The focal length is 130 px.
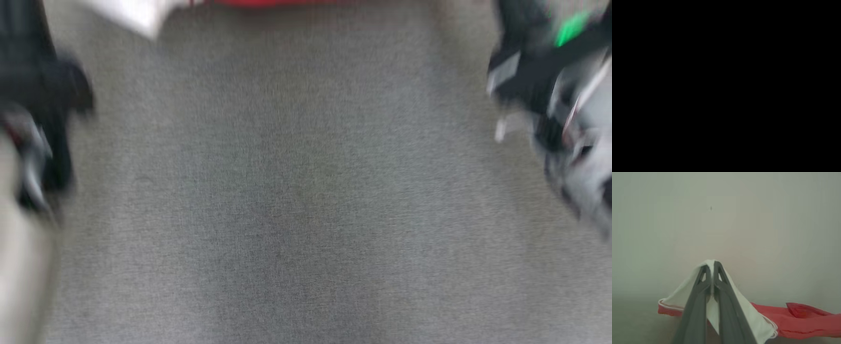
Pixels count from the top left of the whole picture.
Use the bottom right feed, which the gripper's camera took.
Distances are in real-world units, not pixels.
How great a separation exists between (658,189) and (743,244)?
295 mm

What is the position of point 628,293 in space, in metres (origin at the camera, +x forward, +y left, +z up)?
(0.351, 0.315, -0.116)

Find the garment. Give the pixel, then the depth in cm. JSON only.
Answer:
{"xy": [813, 322], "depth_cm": 29.4}

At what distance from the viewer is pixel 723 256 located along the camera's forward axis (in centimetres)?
41.5

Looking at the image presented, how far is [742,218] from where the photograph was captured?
39.6 cm

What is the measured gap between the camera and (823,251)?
550 mm

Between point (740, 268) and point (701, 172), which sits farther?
point (740, 268)

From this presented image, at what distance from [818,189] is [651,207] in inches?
20.60

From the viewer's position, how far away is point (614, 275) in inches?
12.64

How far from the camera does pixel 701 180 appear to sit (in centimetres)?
32.6

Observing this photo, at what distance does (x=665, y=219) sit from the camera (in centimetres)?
32.4

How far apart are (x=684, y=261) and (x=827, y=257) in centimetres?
58.3

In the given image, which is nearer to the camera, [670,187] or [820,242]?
[670,187]

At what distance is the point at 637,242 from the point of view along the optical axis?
31.7 centimetres

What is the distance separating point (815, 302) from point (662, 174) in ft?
2.66

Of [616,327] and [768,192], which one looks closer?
[616,327]

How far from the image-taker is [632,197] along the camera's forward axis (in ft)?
0.92

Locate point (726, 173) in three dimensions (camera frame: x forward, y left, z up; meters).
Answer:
(0.342, 0.000, 0.228)
